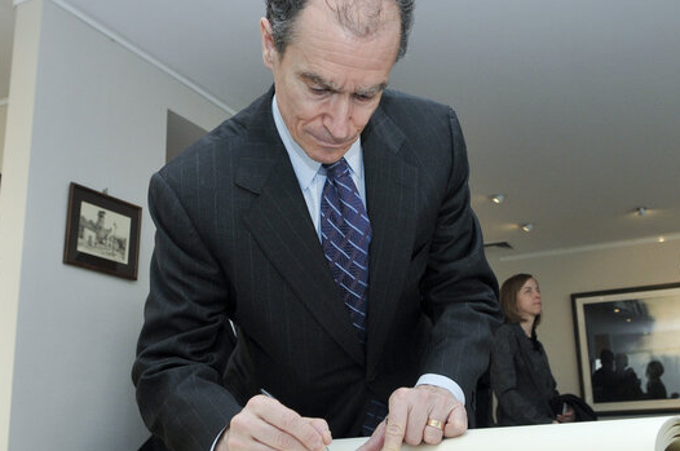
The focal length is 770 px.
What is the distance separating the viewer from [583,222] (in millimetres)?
7382

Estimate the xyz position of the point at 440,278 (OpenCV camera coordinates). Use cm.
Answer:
(16, 8, 121)

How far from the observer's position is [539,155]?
5603 mm

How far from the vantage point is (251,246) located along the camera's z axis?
1.09 m

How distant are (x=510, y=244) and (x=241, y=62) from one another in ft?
16.0

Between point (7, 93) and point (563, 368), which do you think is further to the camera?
point (563, 368)

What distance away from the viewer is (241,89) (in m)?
4.40

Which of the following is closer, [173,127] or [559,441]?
[559,441]

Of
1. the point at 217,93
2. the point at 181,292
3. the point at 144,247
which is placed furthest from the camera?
the point at 217,93

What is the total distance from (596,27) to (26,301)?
9.73 ft

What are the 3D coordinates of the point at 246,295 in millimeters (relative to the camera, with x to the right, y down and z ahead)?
(-134, 100, 1098)

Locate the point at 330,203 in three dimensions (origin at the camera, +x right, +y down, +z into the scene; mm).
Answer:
(-14, -33, 1159)

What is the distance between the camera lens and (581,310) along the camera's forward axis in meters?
8.21

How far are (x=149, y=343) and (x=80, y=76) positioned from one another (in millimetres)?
2747

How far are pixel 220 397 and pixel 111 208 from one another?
281 centimetres

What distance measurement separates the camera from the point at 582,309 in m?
8.21

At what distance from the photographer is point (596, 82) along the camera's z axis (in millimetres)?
4447

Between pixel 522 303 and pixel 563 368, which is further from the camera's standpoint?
pixel 563 368

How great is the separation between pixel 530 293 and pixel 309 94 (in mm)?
3869

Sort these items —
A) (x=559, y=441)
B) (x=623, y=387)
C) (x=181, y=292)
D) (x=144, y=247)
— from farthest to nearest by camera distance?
(x=623, y=387)
(x=144, y=247)
(x=181, y=292)
(x=559, y=441)

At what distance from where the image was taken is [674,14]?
376 centimetres

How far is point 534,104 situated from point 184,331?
4.05 m

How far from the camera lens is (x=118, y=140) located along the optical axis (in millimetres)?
3666
